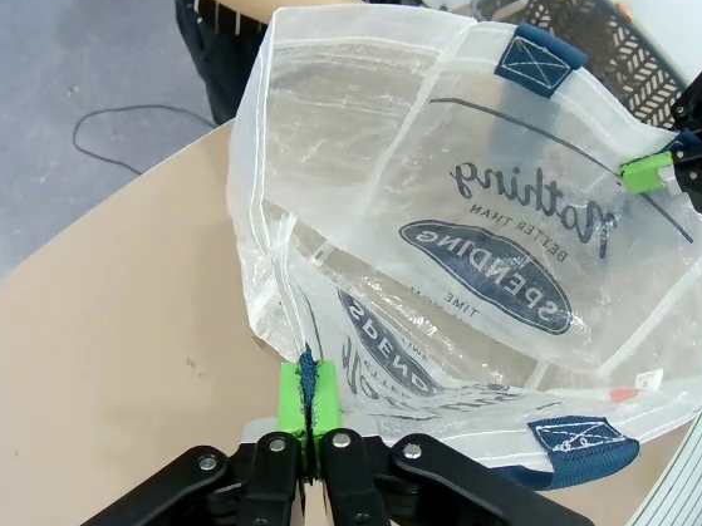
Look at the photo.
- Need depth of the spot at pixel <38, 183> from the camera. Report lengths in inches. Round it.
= 51
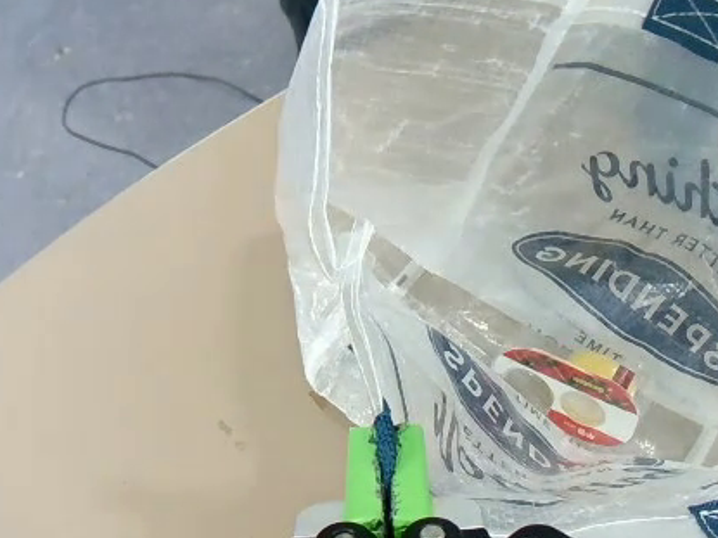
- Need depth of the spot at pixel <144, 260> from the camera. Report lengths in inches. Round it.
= 16
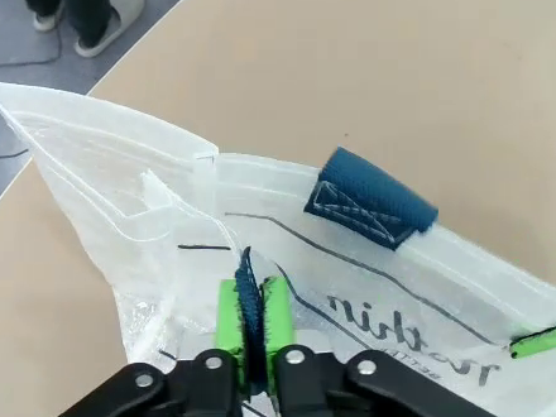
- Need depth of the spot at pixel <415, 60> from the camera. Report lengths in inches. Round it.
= 18
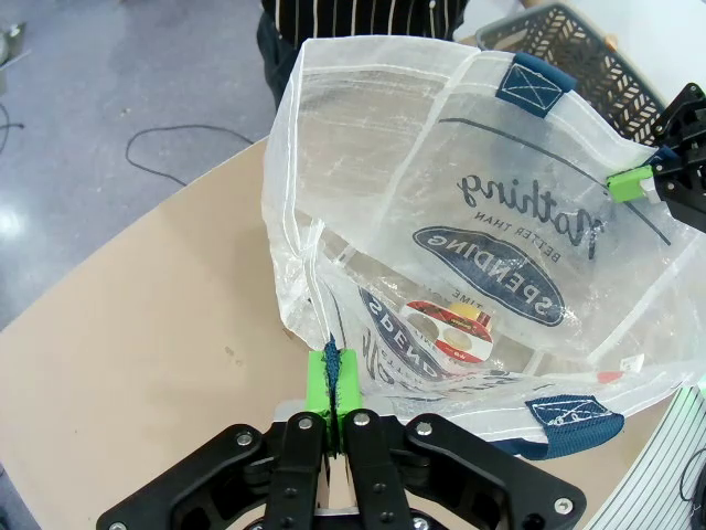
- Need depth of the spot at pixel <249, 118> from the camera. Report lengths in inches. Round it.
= 59
